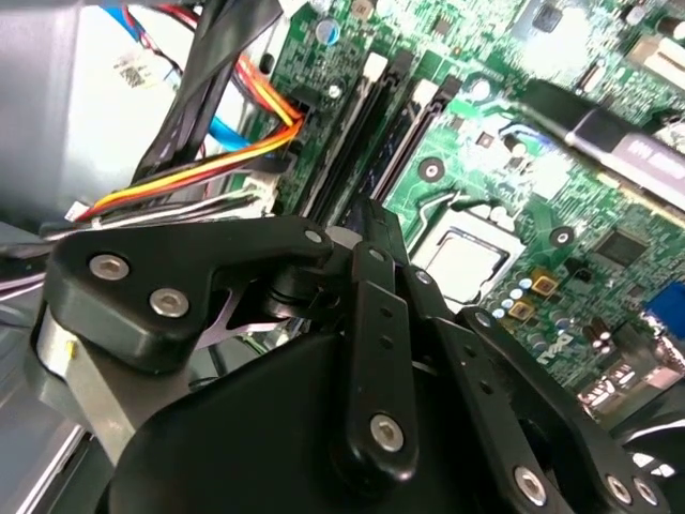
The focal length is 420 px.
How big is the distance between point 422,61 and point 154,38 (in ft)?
0.323

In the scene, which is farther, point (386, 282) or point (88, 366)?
point (386, 282)

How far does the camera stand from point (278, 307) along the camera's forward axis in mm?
113

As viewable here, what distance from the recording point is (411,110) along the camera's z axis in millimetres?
160

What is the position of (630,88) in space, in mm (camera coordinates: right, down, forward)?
(117, -67, 170)

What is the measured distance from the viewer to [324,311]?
0.112 m

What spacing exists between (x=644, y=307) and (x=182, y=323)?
9.73 inches

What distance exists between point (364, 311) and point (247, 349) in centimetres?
18.8

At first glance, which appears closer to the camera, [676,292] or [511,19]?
[511,19]

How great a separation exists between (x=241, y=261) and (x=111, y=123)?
16.0cm

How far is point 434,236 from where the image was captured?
0.674 feet

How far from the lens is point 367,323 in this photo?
0.279 ft

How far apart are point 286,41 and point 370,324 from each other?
13.1 centimetres

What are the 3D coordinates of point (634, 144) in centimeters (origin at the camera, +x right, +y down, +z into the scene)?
(7.9, -3.0, 11.4)

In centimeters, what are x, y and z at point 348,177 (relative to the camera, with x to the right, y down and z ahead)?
(0.3, -3.4, 18.8)

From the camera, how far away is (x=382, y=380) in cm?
7.2

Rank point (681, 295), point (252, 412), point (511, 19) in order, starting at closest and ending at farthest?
point (252, 412) → point (511, 19) → point (681, 295)

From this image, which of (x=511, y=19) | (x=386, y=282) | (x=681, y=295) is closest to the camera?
(x=386, y=282)

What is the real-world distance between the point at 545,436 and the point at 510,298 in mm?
135

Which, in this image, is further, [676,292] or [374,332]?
[676,292]

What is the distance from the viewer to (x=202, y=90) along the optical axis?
0.424 feet

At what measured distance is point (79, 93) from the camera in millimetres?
199

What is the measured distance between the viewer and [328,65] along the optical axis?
0.561 feet
